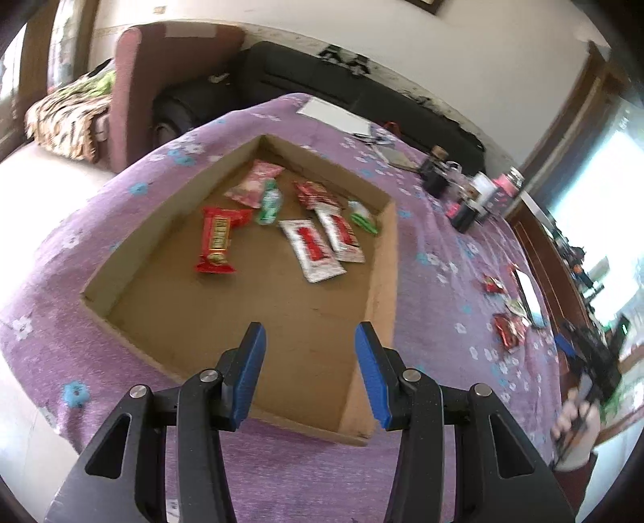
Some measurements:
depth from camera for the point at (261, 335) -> 11.1 cm.
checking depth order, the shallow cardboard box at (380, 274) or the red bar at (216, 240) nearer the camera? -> The red bar.
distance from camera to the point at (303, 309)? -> 20.9 cm.
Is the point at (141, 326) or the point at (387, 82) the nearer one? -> The point at (141, 326).
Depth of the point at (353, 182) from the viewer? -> 32.7 cm.
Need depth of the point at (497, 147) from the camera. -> 137.6 cm.
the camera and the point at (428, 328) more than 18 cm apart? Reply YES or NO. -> YES.
